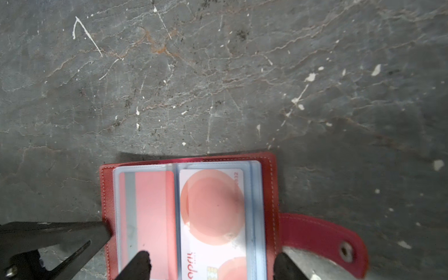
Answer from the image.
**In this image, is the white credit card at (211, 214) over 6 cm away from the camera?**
Yes.

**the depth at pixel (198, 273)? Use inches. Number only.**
5.5

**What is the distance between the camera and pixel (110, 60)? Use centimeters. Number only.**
20.5

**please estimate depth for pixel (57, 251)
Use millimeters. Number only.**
212

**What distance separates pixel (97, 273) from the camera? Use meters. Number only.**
0.191

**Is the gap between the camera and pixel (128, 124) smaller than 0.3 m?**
Yes.

